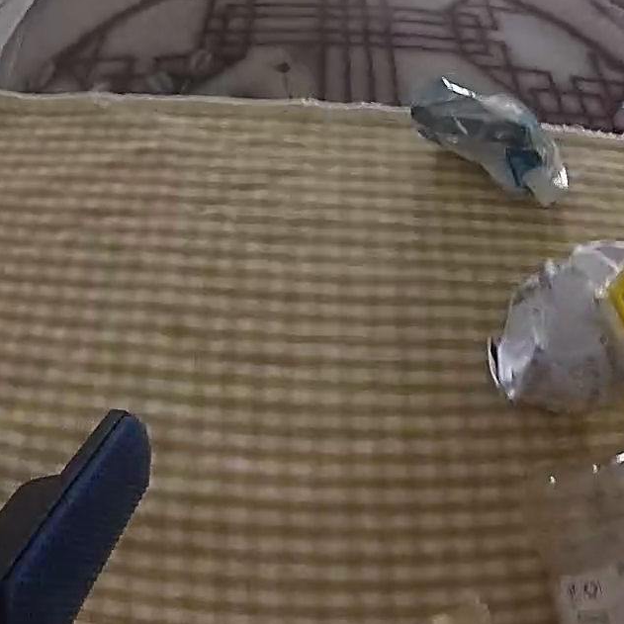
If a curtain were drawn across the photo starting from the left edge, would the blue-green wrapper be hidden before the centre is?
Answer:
no
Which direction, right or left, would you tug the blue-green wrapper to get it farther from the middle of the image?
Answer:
right
